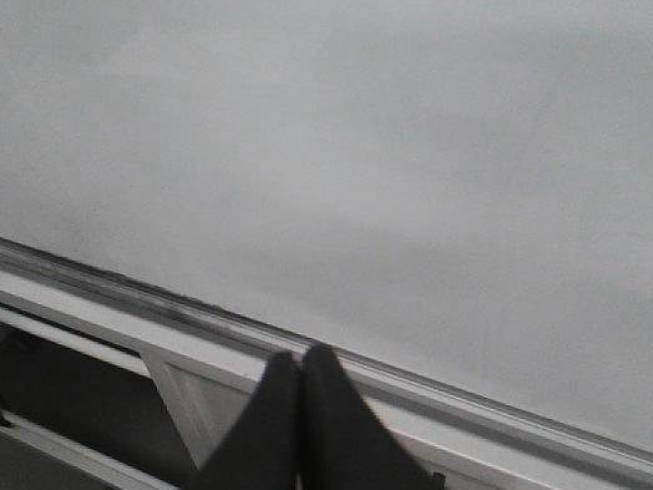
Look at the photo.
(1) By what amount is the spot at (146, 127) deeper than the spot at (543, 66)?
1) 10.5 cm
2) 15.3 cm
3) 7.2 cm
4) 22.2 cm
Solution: 3
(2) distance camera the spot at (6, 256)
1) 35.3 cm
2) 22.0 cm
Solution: 1
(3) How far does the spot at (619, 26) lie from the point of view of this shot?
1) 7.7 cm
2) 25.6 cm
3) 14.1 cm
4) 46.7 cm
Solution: 3
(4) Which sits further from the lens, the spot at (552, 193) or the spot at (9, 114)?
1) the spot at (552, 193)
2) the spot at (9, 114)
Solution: 2
